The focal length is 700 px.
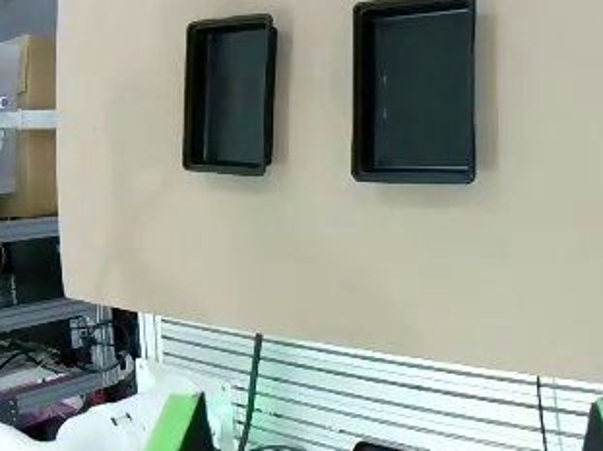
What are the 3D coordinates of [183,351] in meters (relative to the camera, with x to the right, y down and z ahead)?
(-0.206, 0.216, 1.173)

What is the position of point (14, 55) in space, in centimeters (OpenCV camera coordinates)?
(-94.3, -54.4, 208.7)

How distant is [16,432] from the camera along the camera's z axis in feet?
3.067

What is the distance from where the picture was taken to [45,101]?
2.127m

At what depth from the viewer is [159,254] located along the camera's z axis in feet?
3.196

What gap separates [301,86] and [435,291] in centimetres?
28.3

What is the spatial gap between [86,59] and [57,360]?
164.7cm

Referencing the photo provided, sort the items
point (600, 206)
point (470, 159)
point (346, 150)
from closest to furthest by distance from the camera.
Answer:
point (600, 206) < point (470, 159) < point (346, 150)

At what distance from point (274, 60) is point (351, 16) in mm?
110

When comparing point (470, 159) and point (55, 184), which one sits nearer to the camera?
point (470, 159)

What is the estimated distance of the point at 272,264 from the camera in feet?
2.777

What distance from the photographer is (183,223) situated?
938 mm

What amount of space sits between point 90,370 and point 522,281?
1974 mm

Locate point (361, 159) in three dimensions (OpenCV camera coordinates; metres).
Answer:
(0.063, -0.069, 0.727)

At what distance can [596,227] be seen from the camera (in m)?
0.604

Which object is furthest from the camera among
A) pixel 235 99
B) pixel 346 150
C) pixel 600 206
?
pixel 235 99

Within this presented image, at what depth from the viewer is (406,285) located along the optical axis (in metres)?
0.735

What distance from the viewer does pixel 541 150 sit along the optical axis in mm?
629

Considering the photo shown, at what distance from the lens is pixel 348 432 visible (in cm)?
97.4

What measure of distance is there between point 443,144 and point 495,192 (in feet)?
0.247

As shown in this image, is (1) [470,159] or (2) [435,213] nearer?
(1) [470,159]

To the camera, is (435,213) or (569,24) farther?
(435,213)

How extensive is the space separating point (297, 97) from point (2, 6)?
2.570 metres
